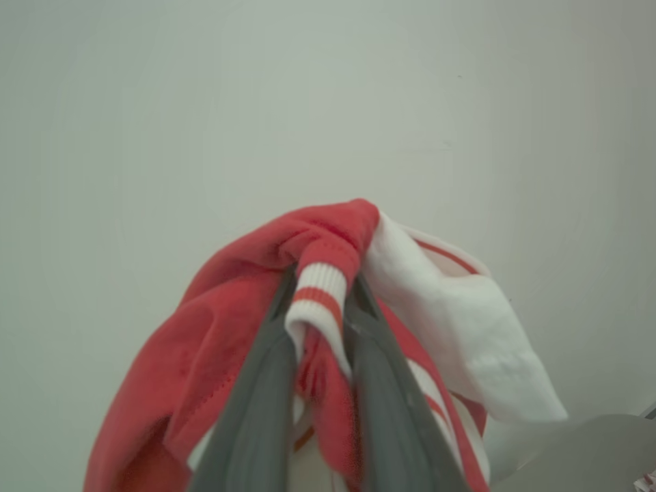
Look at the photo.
**what is distance of the surface at [59, 140] to the camera
A: 19 cm
B: 33 cm**
B

**Can you estimate how far the surface at [55, 331] is from the surface at [43, 207]?
A: 14 cm
B: 9 cm**
A

**If I'm looking through this camera, how far away is the surface at [632, 203]?
A: 69 cm
B: 28 cm
C: 44 cm
D: 18 cm**
A

